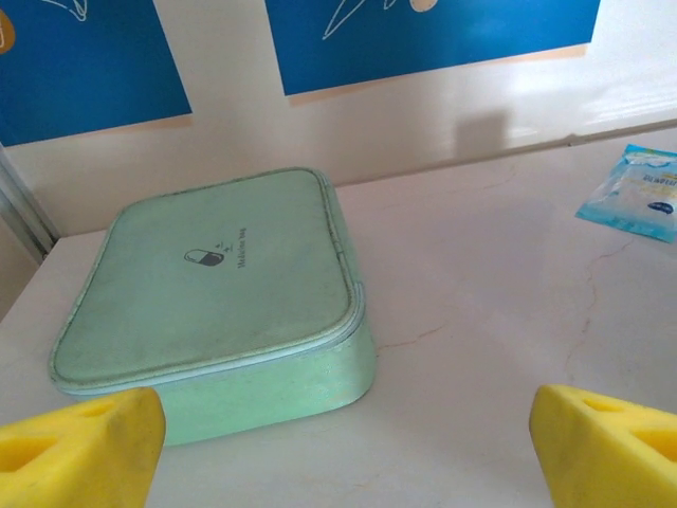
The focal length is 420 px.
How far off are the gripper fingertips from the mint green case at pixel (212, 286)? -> 25.7 centimetres
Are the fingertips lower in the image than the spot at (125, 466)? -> no
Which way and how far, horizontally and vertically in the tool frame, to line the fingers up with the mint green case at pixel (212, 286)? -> left by 10.4 centimetres / down by 9.4 centimetres
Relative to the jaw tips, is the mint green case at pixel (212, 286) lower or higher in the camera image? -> higher
